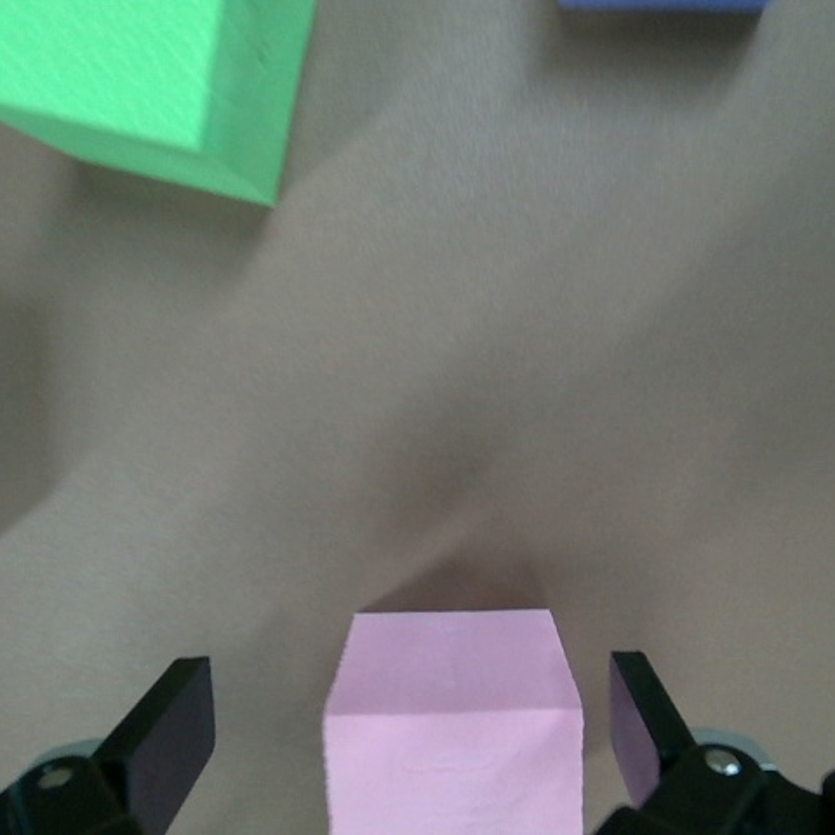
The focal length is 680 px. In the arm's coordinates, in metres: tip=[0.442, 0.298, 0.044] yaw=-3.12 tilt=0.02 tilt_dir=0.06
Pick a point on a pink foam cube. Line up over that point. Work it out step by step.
Pink foam cube: at (451, 724)
Where the gripper would land: (424, 591)
Gap right in the image ≈ 0.010 m
Gap up in the image ≈ -0.012 m
Image right, in the arm's axes = (cos(yaw), sin(yaw)) = (cos(-3.12), sin(-3.12)) = (-1.000, -0.022)
Image up, in the arm's axes = (-sin(yaw), cos(yaw)) = (0.022, -1.000)
Move = gap right * image right + gap up * image up = 0.010 * (-1.000, -0.022) + (-0.012) * (0.022, -1.000) = (-0.010, 0.012) m
Target = tip + move = (0.442, 0.298) + (-0.010, 0.012) = (0.432, 0.310) m
Length of the move = sqrt((-0.010)^2 + 0.012^2) = 0.016 m
Lined up to begin with (within 0.02 m)? 0.016 < 0.02, so yes
